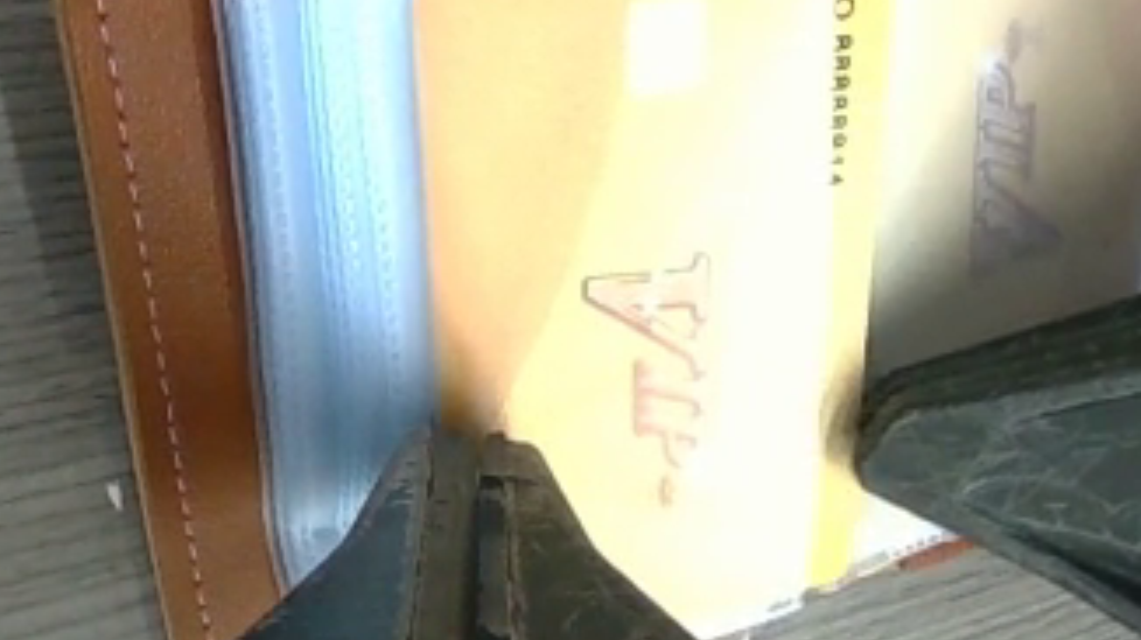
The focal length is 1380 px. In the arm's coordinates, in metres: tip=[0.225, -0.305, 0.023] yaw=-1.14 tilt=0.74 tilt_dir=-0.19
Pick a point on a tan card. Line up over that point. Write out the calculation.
Tan card: pixel (649, 141)
Where the gripper would land: (428, 440)
Error right in the image ~ 0.019 m
Error up in the image ~ 0.035 m
Image right, in the arm's axes = (cos(yaw), sin(yaw)) = (cos(-1.14), sin(-1.14)) = (0.418, -0.909)
Image up, in the arm's axes = (-sin(yaw), cos(yaw)) = (0.909, 0.418)
Move = error right * image right + error up * image up = 0.019 * (0.418, -0.909) + 0.035 * (0.909, 0.418) = (0.040, -0.003) m
Goal = tip + move = (0.225, -0.305) + (0.040, -0.003) = (0.265, -0.308) m
Distance to move = sqrt(0.040**2 + (-0.003)**2) = 0.040 m
Lined up before moving (within 0.02 m)? 0.040 >= 0.02, so no
